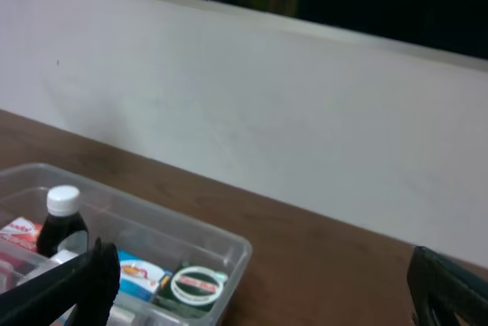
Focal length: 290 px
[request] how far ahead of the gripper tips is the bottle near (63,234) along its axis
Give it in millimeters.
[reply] around 190 millimeters
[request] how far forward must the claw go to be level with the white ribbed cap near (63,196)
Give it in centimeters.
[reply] around 20.1 centimeters
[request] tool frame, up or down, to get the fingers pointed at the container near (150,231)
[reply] down
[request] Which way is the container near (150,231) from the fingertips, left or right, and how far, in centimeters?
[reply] left 14.4 centimeters
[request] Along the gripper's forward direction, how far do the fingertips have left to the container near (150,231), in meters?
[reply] around 0.228 meters
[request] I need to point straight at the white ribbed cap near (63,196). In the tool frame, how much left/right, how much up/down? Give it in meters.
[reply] left 0.220 meters, then down 0.095 meters
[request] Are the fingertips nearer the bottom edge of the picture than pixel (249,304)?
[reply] no
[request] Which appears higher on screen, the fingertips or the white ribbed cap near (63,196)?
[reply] the white ribbed cap near (63,196)
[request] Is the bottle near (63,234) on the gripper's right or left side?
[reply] left
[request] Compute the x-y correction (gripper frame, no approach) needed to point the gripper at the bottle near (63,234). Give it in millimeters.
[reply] left 226 millimeters, then down 140 millimeters
